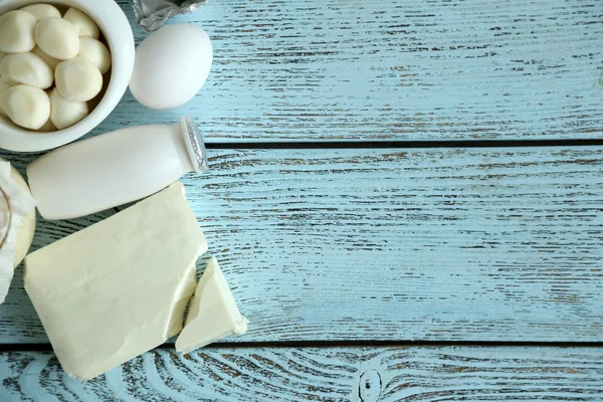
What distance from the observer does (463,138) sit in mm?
460

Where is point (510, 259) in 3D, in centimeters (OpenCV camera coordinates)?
(16, 5, 47)

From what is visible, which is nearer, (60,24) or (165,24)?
(60,24)

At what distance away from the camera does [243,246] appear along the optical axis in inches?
18.2

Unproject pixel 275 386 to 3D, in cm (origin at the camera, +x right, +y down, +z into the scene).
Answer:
(-2, 15, 47)

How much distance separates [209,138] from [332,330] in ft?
0.59

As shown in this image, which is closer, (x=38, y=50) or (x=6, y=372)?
(x=38, y=50)

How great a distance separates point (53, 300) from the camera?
1.40 feet

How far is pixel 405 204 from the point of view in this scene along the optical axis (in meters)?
0.46

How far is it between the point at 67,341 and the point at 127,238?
0.08 metres

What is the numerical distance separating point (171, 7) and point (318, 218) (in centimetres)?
19

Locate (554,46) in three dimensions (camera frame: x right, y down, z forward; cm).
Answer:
(19, -12, 45)

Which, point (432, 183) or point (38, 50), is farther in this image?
point (432, 183)

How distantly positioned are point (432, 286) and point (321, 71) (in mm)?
190

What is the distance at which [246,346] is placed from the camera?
47cm

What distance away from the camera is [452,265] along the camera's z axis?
1.55 ft

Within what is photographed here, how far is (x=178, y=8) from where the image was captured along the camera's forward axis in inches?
16.8

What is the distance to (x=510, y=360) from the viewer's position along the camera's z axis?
1.57ft

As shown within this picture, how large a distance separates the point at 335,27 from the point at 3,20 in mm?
227

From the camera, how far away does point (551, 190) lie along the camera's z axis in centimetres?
46

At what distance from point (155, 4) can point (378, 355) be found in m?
0.32
